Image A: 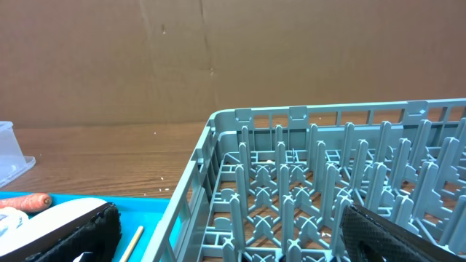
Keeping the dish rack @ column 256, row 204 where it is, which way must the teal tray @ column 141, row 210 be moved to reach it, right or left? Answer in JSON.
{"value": "right"}
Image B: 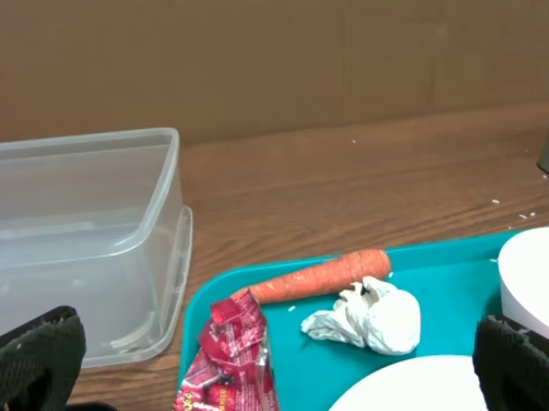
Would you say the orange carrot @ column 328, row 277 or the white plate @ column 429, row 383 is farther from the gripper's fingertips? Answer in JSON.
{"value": "orange carrot"}
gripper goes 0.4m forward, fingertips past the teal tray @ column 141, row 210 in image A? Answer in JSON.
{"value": true}
